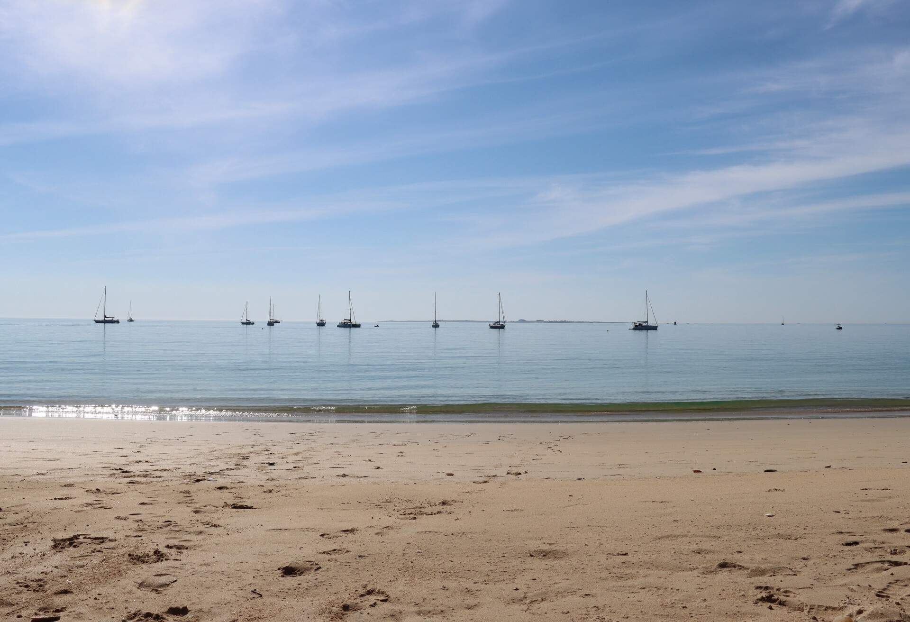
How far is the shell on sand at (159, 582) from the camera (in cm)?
553.5
